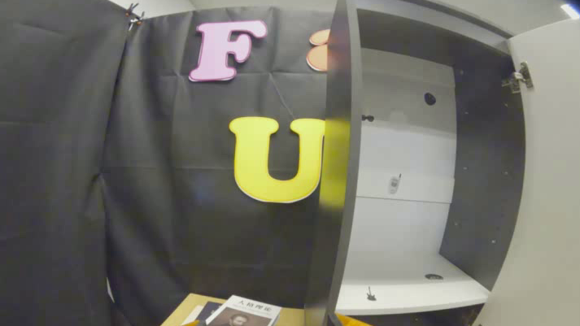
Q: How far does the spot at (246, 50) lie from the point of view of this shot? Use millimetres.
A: ~996 millimetres
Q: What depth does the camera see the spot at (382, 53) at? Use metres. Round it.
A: ~0.71 metres
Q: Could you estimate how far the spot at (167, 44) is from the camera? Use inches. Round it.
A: ~38 inches
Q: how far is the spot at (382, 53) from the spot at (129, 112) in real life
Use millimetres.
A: ~967 millimetres
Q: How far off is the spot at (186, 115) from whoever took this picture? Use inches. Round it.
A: ~37 inches
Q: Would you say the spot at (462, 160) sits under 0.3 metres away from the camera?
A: No
